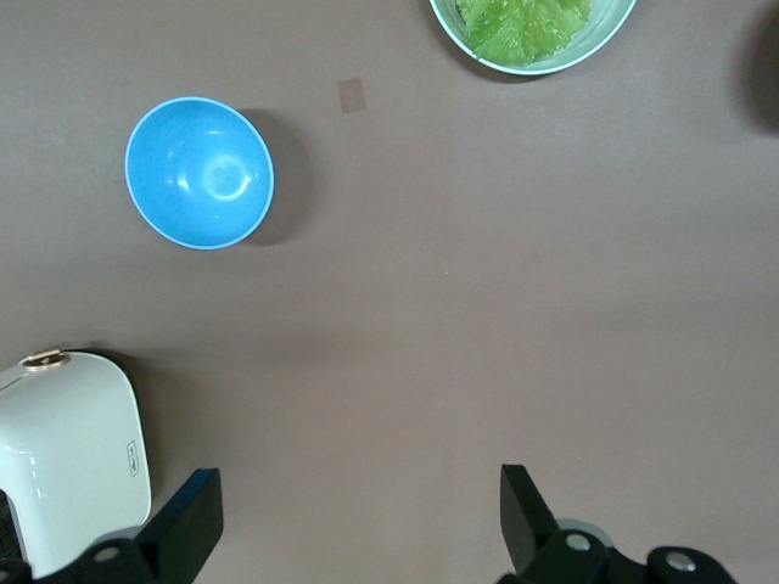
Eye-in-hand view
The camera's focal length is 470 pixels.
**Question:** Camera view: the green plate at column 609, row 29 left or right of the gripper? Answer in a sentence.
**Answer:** Relative to my fingers, the green plate at column 609, row 29 is on my right.

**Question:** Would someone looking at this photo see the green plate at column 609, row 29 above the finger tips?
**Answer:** Yes.

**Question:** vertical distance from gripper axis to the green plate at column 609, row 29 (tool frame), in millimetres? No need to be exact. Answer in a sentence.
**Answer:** In gripper coordinates, the vertical delta from the gripper's pointing axis to the green plate at column 609, row 29 is 277 mm up.

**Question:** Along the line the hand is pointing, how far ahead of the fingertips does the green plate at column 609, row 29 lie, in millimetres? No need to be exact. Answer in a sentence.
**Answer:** Along where the gripper points, the separation between its tips and the green plate at column 609, row 29 is 277 mm.

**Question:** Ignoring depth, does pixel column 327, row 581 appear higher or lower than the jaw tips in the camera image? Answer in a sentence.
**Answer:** Pixel column 327, row 581 is lower in the camera image.

